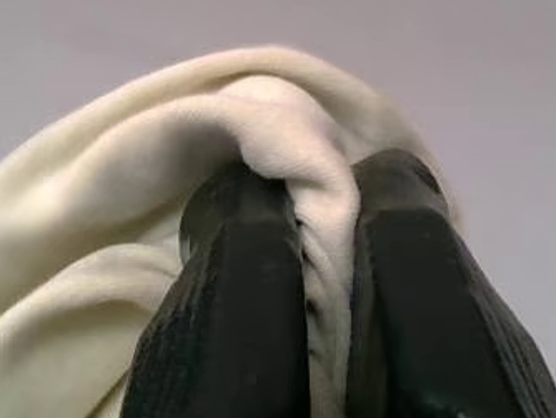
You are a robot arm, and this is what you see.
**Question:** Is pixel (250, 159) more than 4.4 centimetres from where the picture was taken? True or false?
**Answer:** true

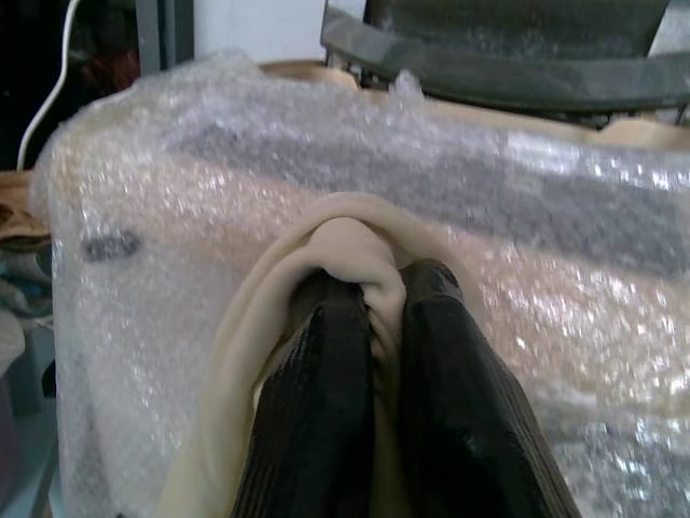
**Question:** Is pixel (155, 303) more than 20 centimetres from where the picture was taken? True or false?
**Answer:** true

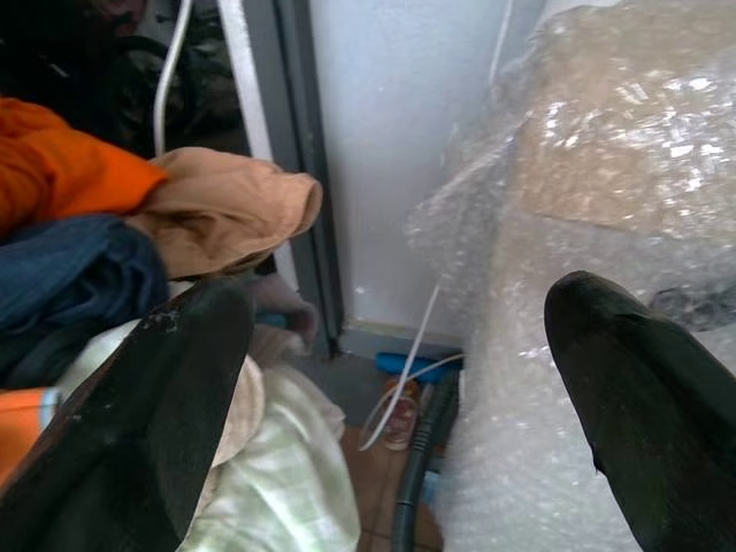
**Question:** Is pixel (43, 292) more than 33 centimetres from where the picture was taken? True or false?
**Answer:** false

